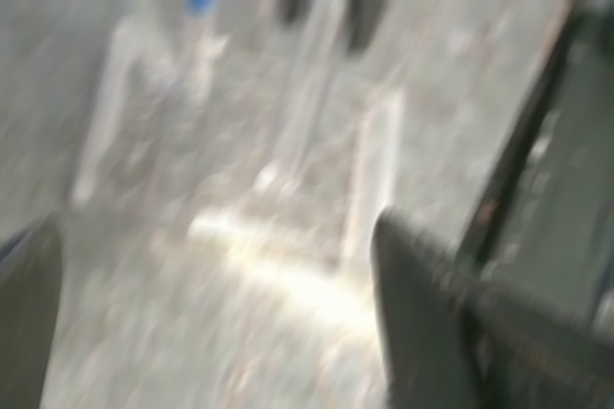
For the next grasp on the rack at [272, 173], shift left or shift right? I'm going with right.
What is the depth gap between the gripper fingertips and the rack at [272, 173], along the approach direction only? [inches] Something like 4.9 inches.
